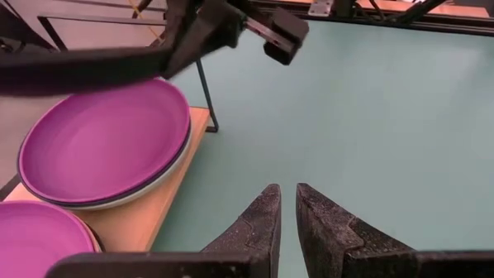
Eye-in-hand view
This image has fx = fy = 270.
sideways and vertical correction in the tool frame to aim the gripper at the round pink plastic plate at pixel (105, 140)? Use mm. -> It's 216 mm to the left and 47 mm down.
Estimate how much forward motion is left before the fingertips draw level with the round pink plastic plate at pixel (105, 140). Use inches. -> Still 8.9 in.
